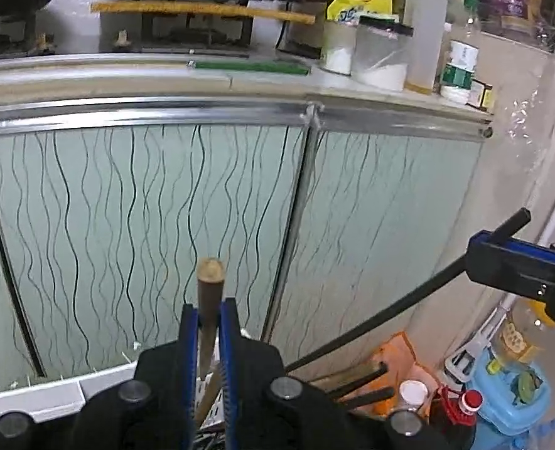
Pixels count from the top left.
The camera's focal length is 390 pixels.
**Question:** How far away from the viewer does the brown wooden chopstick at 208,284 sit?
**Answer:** About 0.102 metres

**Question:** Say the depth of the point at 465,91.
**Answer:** About 0.691 metres

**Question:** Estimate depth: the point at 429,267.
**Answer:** About 0.858 metres

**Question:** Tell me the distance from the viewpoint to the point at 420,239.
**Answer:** About 0.782 metres

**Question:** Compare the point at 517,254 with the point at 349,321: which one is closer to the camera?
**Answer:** The point at 517,254

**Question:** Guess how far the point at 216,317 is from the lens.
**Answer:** About 0.112 metres

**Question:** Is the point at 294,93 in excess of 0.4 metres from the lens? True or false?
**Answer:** True

